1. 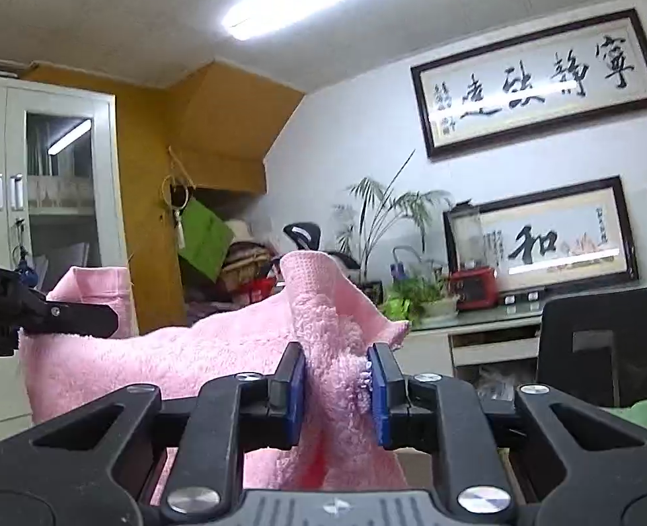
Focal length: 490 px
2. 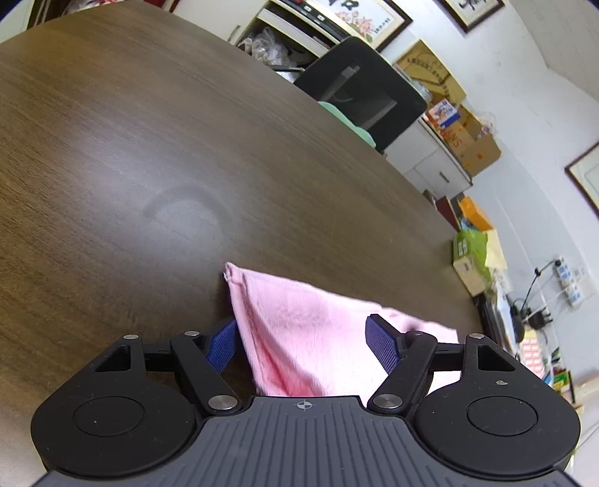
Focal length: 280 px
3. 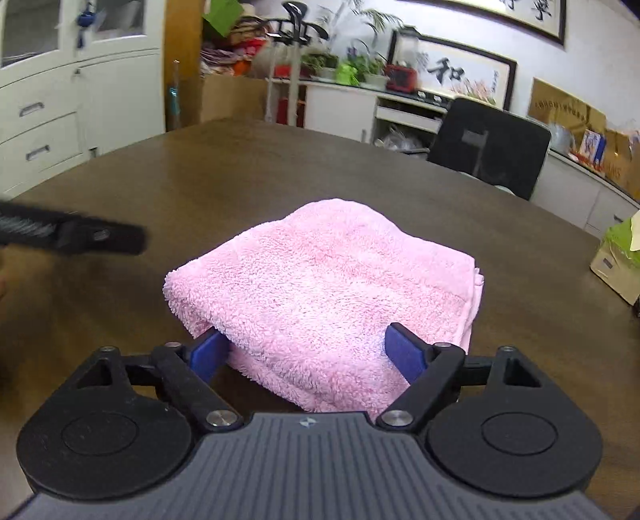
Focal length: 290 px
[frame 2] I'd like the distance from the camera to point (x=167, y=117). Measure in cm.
Approximately 20 cm.

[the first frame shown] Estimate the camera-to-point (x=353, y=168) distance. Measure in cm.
I'd estimate 253 cm.

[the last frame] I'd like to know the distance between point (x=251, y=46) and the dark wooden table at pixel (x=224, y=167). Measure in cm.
Around 197 cm.

